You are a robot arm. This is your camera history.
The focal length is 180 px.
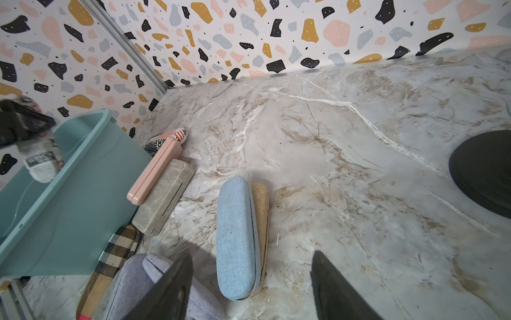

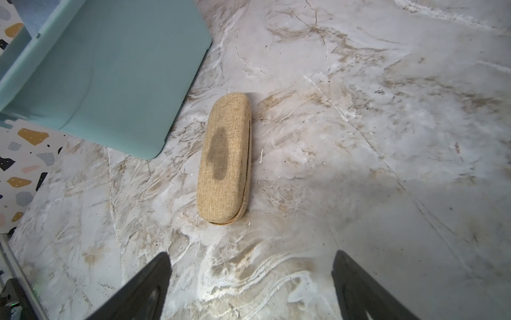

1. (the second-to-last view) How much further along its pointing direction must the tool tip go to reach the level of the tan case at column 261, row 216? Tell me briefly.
The tan case at column 261, row 216: 6.1 inches.
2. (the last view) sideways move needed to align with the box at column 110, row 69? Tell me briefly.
Maybe 7.0 inches to the left.
